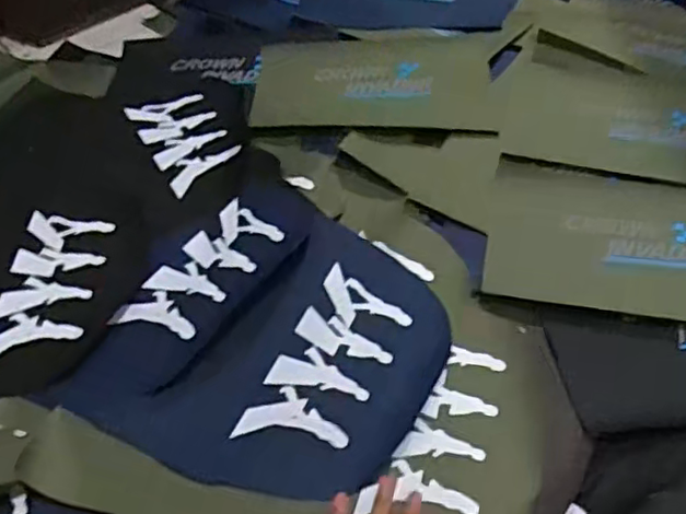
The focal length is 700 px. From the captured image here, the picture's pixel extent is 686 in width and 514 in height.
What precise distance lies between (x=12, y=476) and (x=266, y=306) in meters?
0.261

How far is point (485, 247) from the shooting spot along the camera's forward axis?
0.747 m

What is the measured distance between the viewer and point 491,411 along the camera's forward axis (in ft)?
2.038

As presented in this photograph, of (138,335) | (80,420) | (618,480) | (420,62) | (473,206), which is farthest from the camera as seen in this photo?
(420,62)

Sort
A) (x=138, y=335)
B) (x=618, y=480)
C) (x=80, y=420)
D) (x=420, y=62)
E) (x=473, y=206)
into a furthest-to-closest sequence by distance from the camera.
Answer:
(x=420, y=62) > (x=473, y=206) > (x=138, y=335) > (x=80, y=420) > (x=618, y=480)

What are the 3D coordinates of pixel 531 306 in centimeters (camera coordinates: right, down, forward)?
(19.0, 5.0, 69.6)

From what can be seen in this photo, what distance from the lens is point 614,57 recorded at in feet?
3.043

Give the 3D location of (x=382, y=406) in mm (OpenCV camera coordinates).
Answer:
(36, 136, 636)

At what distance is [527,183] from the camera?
0.807m

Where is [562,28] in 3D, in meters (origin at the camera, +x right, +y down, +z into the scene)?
(0.311, -0.323, 0.975)

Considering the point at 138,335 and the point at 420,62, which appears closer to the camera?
the point at 138,335

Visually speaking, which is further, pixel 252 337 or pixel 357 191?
pixel 357 191

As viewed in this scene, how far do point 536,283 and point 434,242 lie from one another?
0.118 meters

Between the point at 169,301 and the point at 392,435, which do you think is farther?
the point at 169,301

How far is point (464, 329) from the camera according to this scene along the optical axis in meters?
0.679

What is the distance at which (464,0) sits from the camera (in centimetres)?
104.5

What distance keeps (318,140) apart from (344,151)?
0.039 metres

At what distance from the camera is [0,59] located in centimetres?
103.0

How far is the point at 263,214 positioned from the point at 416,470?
32.8 cm

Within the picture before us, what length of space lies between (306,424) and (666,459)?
1.017ft

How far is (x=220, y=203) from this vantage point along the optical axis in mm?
799

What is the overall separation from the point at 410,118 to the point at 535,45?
0.227 meters

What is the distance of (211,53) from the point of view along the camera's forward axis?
99.6cm
